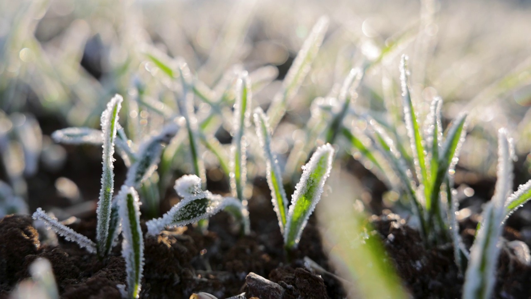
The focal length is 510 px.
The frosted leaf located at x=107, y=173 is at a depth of 0.191 metres.
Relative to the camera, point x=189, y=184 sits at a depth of 0.191 metres.
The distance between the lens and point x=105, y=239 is 0.199 metres.
